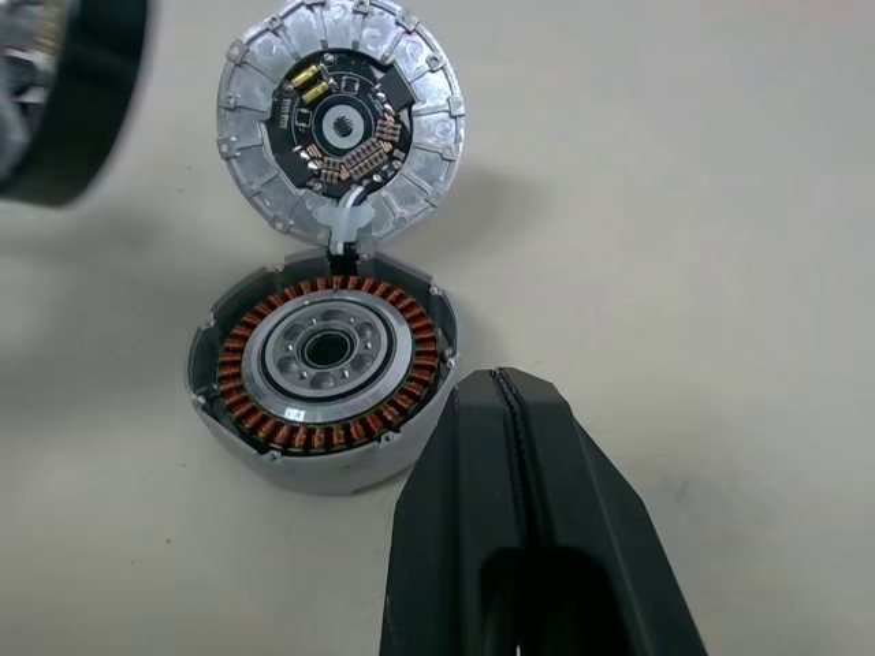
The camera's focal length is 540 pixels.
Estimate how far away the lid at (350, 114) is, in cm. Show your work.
Physical size ≈ 9.3 cm
Edges: (234, 179), (447, 61)
Apparent size = √((447 − 234)² + (179 − 61)²) = 244 px
Distance from the camera = focal length × physical size ÷ apparent size = 540 × 9.3 ÷ 244 = 20.6 cm
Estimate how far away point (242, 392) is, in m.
0.18
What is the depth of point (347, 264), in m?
0.22
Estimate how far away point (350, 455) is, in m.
0.16
